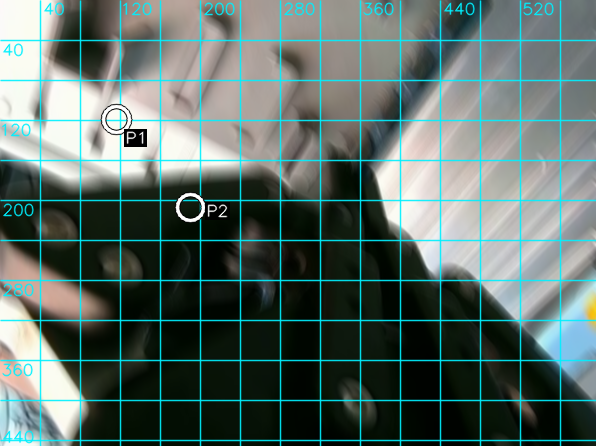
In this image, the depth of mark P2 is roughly 9.8 cm.
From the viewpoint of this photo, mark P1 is 30.7 cm away.
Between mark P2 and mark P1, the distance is 24.1 cm.
